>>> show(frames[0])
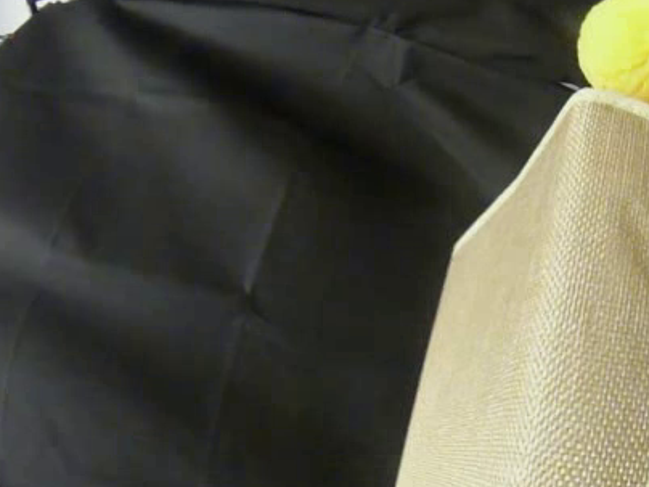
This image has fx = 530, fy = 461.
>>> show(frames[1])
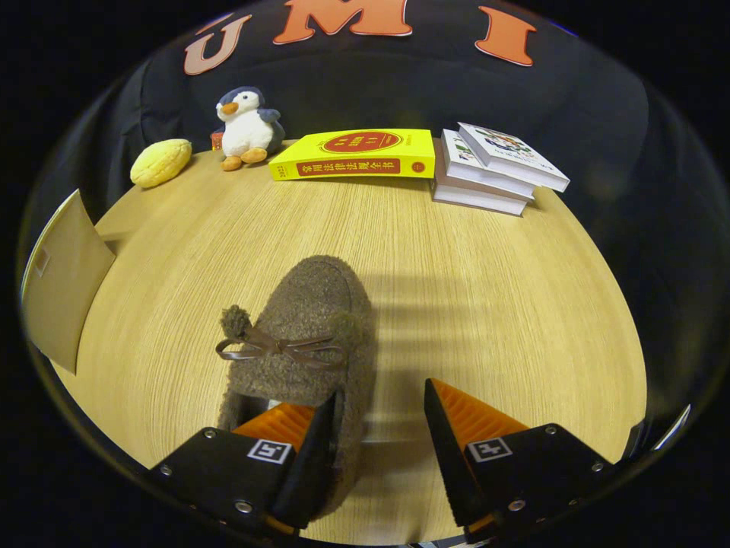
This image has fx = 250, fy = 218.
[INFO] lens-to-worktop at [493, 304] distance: 21.8 cm
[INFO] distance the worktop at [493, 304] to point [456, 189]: 19.7 cm
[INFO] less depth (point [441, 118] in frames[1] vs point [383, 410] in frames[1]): point [383, 410] in frames[1]
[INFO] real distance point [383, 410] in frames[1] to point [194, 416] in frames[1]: 17.7 cm
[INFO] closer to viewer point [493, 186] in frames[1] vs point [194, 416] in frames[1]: point [194, 416] in frames[1]
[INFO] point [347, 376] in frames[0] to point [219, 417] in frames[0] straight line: 20.6 cm
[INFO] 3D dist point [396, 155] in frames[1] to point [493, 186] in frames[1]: 14.5 cm
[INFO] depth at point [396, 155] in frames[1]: 30.8 cm
